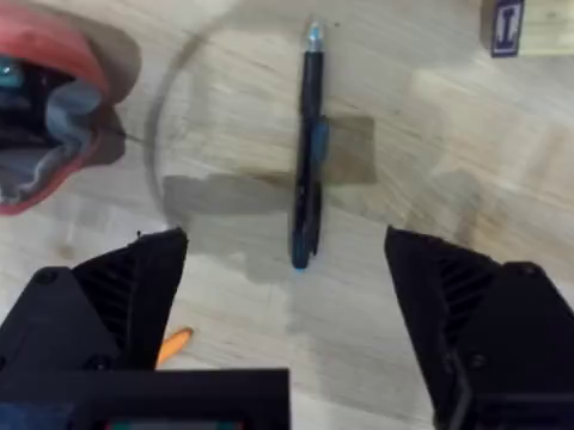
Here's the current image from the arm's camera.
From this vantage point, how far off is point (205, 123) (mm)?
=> It's about 250 mm away.
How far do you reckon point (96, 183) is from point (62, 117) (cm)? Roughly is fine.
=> About 6 cm apart.
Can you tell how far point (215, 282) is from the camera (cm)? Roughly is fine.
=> Depth: 28 cm.
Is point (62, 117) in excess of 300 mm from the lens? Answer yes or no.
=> no
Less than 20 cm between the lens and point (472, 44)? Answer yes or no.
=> no
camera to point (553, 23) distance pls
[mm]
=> About 208 mm.
